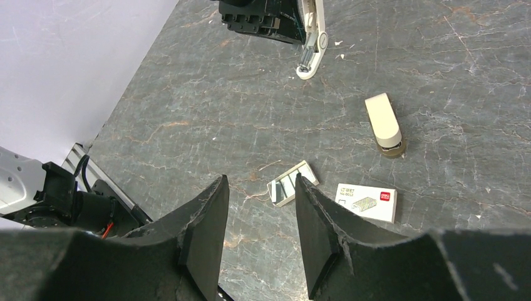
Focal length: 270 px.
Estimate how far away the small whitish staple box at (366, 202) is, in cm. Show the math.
True size ≈ 5.5 cm
Edge pixels: (335, 198), (395, 206)
Size in the image = √((395 - 335)² + (206 - 198)²) = 61 px
Distance = focal length × true size / size in the image = 270 × 5.5 / 61 = 24.3 cm
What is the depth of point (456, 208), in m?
0.233
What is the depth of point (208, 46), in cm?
53.2
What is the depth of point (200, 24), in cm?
58.3
